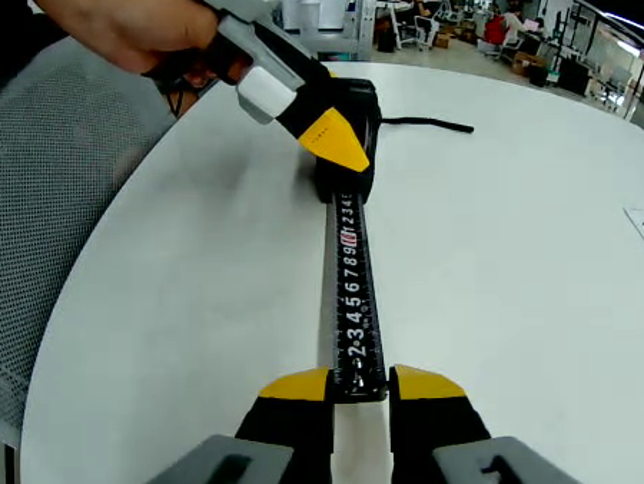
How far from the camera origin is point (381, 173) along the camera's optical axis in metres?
0.261

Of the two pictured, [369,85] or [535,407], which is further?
[369,85]

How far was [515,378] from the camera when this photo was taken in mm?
133

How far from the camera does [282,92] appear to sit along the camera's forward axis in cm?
15.3

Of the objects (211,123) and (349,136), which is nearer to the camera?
(349,136)

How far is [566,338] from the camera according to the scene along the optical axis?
0.468 ft

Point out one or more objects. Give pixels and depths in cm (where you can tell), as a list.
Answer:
- case (349, 115)
- grey mesh chair (3, 229)
- blade (351, 294): 15.3 cm

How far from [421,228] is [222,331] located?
15.4 cm

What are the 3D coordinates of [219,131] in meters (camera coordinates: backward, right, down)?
(-0.329, -0.125, -0.128)

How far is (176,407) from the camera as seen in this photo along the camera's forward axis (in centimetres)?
13.3

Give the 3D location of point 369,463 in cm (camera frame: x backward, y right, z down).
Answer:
(-11.4, 1.8, 10.5)

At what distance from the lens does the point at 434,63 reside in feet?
10.070

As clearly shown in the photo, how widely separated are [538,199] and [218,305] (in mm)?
289

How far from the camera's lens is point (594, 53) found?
2.811 m

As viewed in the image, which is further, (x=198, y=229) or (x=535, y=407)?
(x=198, y=229)

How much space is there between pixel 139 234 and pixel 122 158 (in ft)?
0.464

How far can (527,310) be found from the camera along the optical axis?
16.2 cm

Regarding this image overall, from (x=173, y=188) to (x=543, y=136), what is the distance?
471 mm
